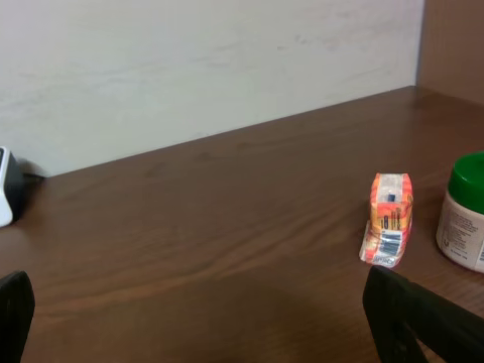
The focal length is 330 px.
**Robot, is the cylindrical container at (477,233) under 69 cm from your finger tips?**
Yes.

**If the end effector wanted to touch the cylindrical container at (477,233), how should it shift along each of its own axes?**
22.7 cm to the right, 7.6 cm down and 14.9 cm forward.

